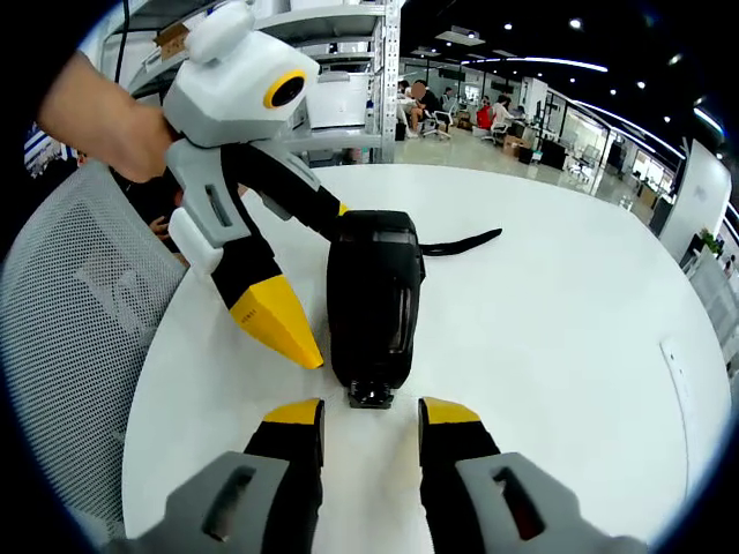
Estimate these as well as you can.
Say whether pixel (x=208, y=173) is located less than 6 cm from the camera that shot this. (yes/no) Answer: No.
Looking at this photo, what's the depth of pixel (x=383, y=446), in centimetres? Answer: Approx. 11.7 cm.
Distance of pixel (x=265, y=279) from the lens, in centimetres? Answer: Approx. 9.4 cm.
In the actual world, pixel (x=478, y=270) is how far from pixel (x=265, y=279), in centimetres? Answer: Approx. 19.1 cm.
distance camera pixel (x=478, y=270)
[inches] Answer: Approx. 8.6 in.
